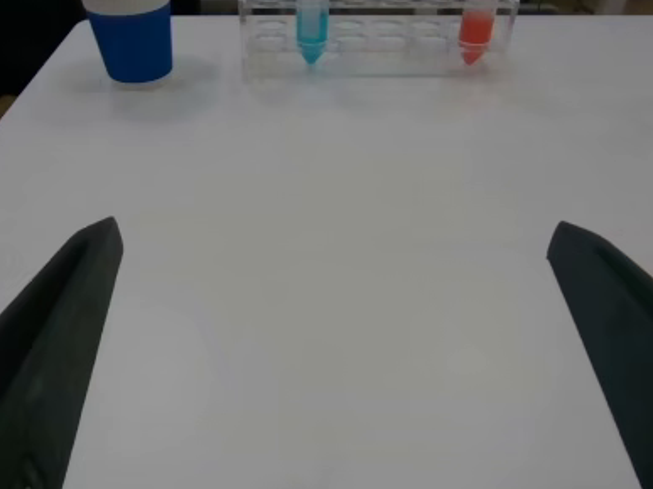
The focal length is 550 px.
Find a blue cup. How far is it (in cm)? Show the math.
Position in the image: (130, 9)
Edge pixels: (89, 22), (168, 20)
Apparent span = sqrt((168 - 89)^2 + (22 - 20)^2) = 79 px
True span: about 6.4 cm
Distance = focal length * true span / apparent span = 550 * 6.4 / 79 = 44.6 cm
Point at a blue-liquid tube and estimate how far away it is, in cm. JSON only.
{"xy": [314, 31], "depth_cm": 47.5}
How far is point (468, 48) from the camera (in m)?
0.48
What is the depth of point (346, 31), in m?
0.57
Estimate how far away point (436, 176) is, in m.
0.39
